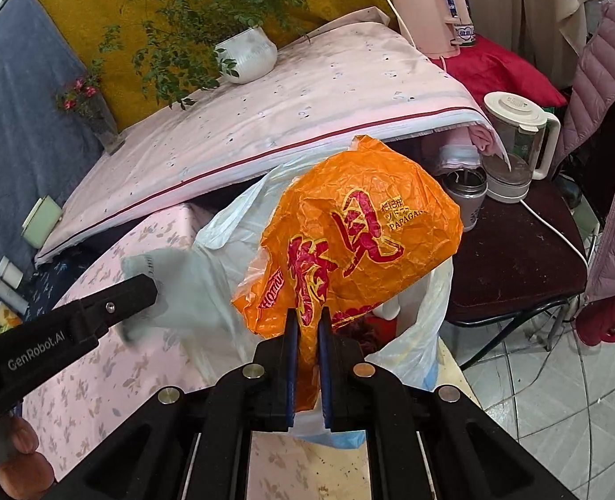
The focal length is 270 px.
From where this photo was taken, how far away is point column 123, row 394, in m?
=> 0.218
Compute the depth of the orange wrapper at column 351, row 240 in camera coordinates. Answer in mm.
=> 114
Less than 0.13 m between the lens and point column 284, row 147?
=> No
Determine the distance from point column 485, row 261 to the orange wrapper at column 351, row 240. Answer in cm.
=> 45.4
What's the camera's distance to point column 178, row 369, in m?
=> 0.213
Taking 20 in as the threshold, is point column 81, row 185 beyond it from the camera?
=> Yes
